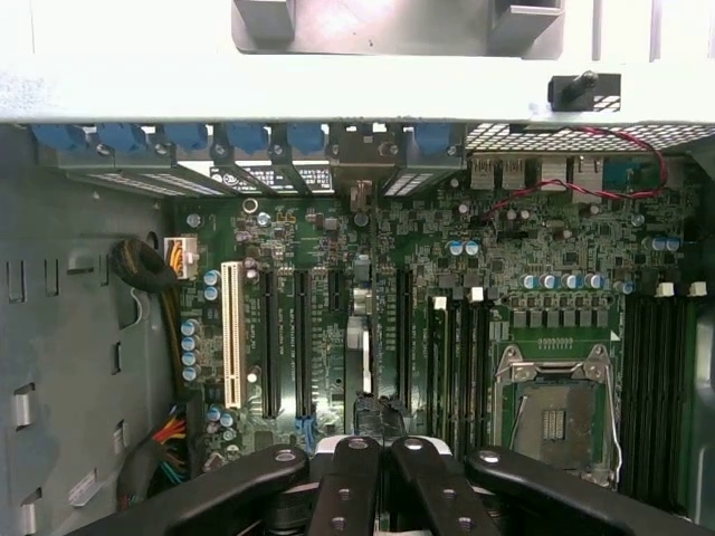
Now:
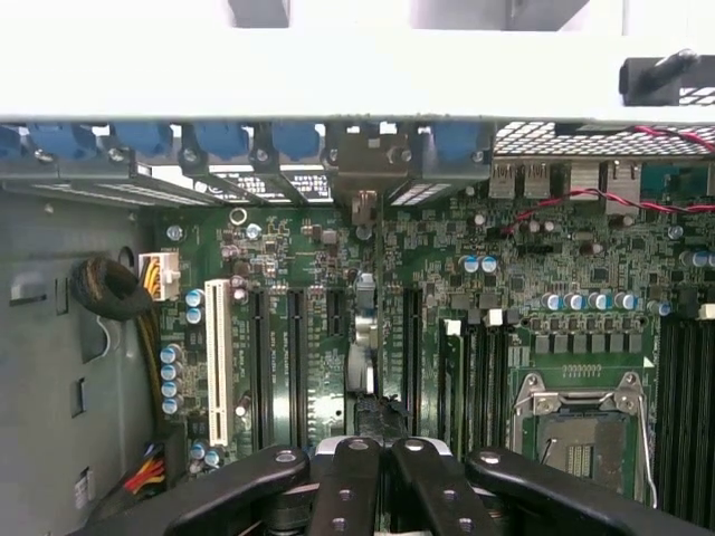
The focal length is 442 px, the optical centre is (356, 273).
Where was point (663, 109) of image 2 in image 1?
[582, 113]
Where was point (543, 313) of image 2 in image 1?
[521, 292]
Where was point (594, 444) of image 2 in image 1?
[567, 409]
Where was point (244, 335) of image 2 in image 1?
[255, 311]
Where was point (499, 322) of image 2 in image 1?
[480, 298]
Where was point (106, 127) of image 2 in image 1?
[153, 127]
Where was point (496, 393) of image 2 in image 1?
[479, 363]
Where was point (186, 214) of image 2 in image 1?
[203, 204]
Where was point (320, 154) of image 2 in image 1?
[324, 149]
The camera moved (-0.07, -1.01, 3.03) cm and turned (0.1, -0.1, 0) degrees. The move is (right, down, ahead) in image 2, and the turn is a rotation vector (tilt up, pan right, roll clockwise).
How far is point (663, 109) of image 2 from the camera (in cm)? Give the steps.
In image 1: (582, 113)
Lens distortion: small
Without the rotation = (582, 113) rotated by (-0.1, 0.1, 0) degrees = (583, 114)
Shift in x = 583 - 663 = -80 px
Pixels from centre = 583 - 356 = 227 px
Depth = (focal length * move right - pixels from centre * move ahead) / shift = (442 * (-0.07) - 227 * 3.03) / (-80) = (-30.94 - 687.81) / (-80) = -718.75 / (-80) = 9.0 cm
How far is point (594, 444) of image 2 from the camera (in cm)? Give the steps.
In image 1: (567, 409)
Lens distortion: small
Without the rotation = (567, 409) rotated by (-0.1, 0.1, 0) degrees = (568, 410)
Shift in y = 410 - 444 = -34 px
Pixels from centre = 410 - 273 = 137 px
Depth = (focal length * move down - pixels from centre * move ahead) / shift = (442 * (-1.01) - 137 * 3.03) / (-34) = (-446.42 - 415.11) / (-34) = -861.53 / (-34) = 25.3 cm
